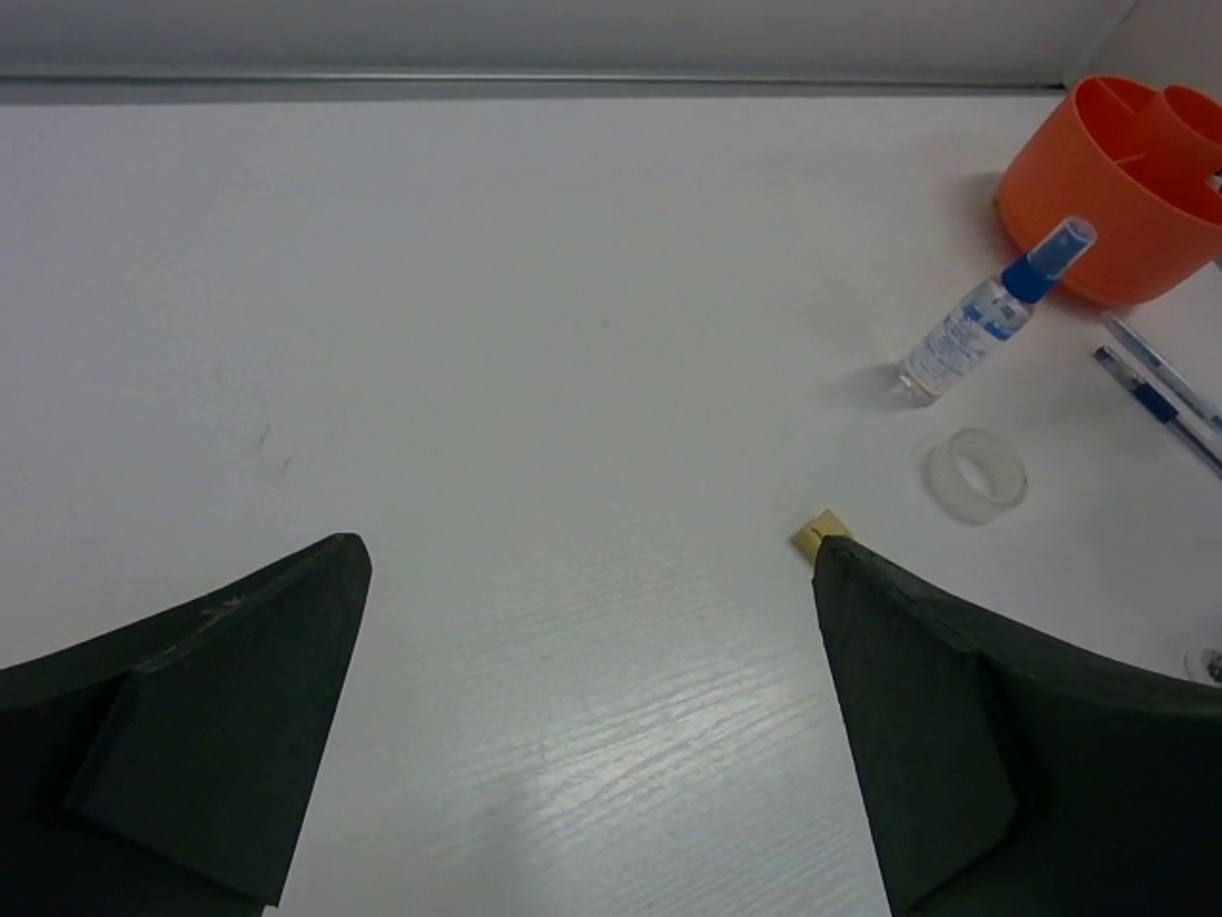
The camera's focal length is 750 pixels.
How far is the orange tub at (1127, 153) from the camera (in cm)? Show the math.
Actual size ~ 15.7 cm
Opposite edges: (1109, 77), (1109, 306)
Size in pixels = 306 - 77 = 229 px
Depth = focal length * actual size / size in pixels = 750 * 15.7 / 229 = 51.4 cm
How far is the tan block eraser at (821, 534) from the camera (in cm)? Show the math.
Actual size ~ 2.6 cm
Opposite edges: (800, 551), (841, 520)
Size in pixels = sqrt((841 - 800)**2 + (551 - 520)**2) = 51 px
Depth = focal length * actual size / size in pixels = 750 * 2.6 / 51 = 38.2 cm
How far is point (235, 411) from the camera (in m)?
0.317
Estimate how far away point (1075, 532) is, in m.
0.424
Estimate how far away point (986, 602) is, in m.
0.382
